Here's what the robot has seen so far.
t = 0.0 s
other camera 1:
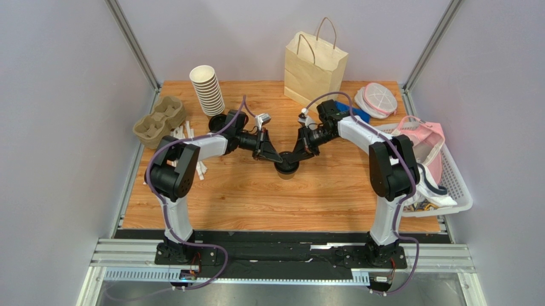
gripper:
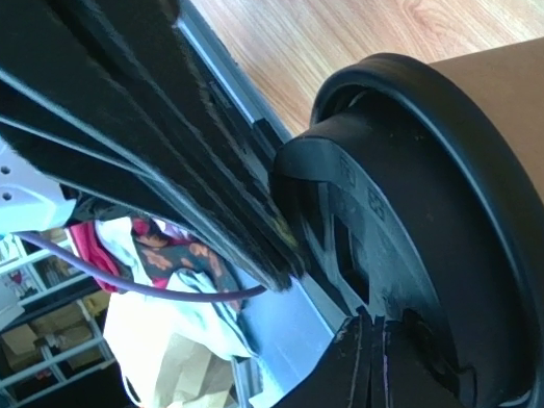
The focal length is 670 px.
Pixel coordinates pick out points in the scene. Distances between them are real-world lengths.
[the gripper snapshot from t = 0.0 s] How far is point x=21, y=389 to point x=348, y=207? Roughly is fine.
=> 512 centimetres
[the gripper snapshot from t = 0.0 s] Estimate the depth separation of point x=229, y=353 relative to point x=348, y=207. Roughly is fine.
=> 83 centimetres
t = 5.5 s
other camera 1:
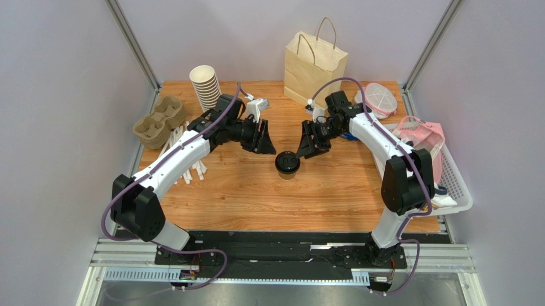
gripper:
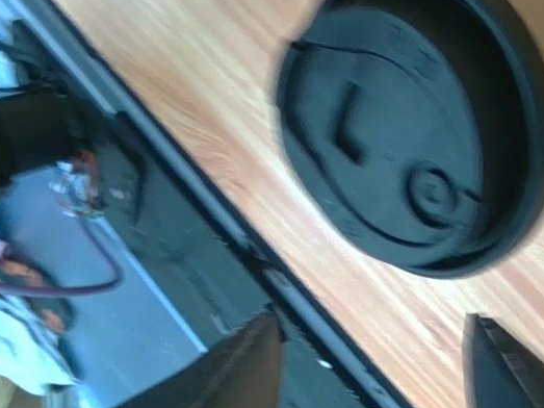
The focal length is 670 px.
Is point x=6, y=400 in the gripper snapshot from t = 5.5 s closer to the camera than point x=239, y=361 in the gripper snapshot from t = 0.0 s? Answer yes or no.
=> No
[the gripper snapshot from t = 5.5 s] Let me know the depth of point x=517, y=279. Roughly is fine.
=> 28 centimetres
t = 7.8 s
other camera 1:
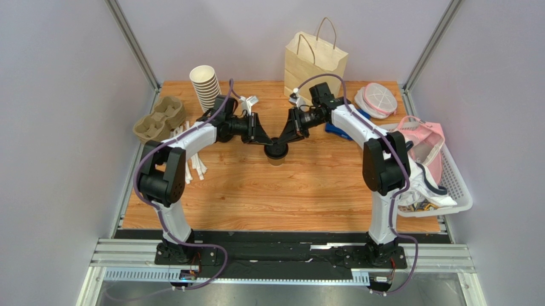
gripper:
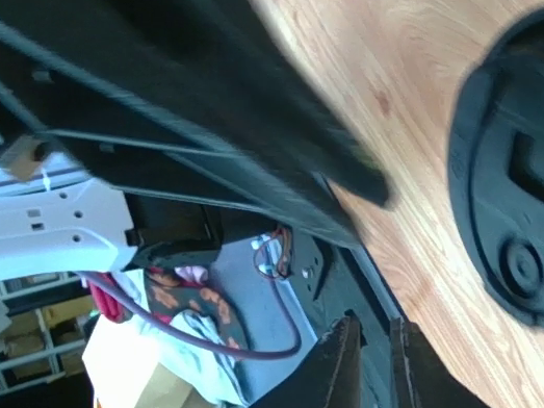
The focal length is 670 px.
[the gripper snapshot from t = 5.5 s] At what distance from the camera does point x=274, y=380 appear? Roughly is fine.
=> 14 centimetres
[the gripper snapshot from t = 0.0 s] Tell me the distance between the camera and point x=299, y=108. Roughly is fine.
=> 44 centimetres
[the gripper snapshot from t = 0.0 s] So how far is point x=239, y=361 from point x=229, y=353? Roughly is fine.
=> 3 centimetres
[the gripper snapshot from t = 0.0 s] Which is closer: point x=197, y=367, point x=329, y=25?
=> Point x=329, y=25
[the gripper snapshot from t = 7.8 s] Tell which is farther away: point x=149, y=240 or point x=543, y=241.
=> Point x=149, y=240
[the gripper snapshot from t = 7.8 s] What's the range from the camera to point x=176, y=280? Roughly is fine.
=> 96 centimetres
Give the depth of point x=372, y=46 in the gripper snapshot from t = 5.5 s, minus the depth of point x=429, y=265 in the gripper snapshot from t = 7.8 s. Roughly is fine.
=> -24 centimetres
